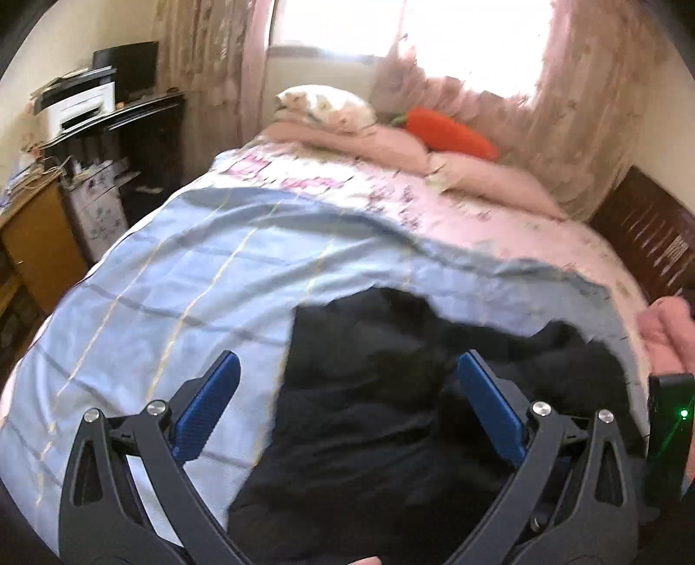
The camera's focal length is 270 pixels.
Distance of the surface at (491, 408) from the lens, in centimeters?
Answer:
about 7.7 centimeters
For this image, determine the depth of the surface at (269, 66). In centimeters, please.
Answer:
about 101.2 centimeters
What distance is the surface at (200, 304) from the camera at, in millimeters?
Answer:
about 349 millimeters
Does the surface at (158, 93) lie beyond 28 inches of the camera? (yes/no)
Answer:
yes
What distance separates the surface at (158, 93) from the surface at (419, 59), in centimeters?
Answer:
about 151.3 centimeters
